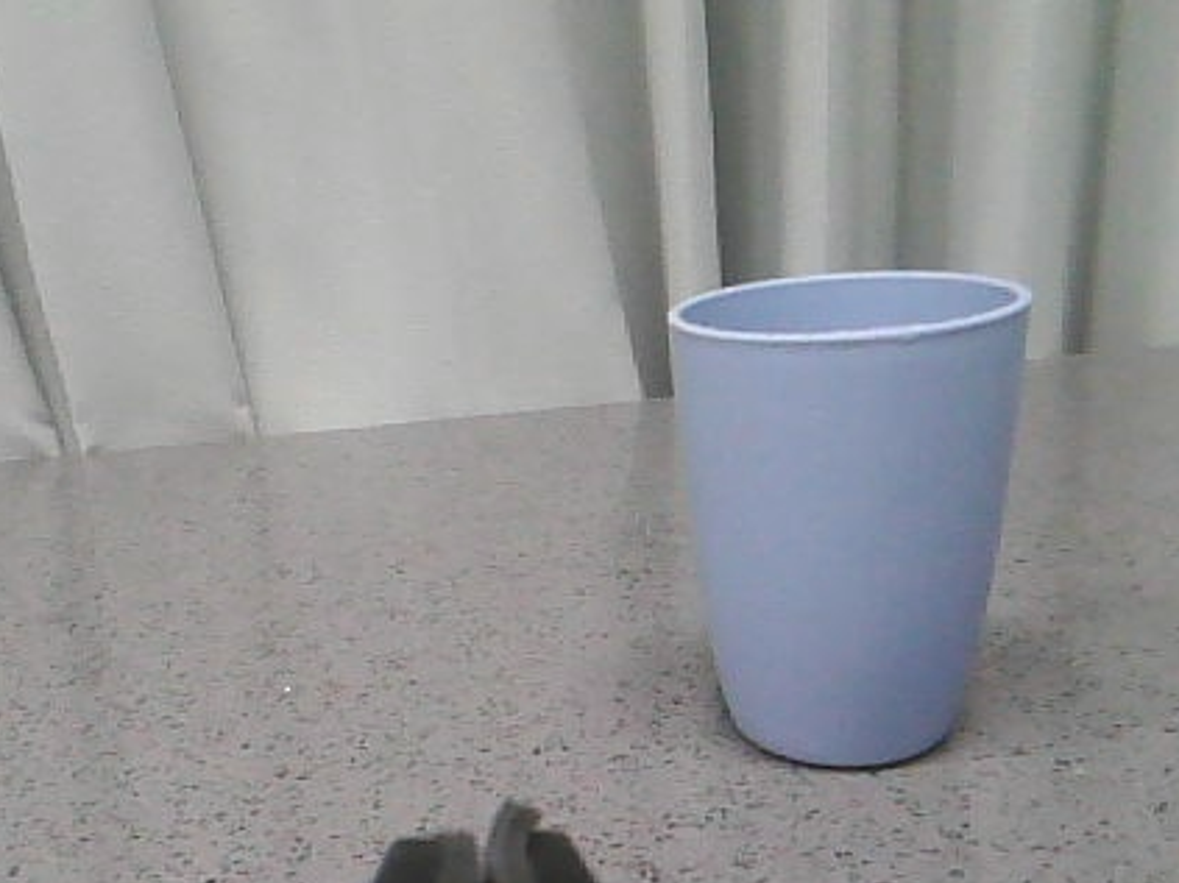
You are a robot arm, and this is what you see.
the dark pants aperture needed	not in this picture
blue cup position in the image	(851, 508)
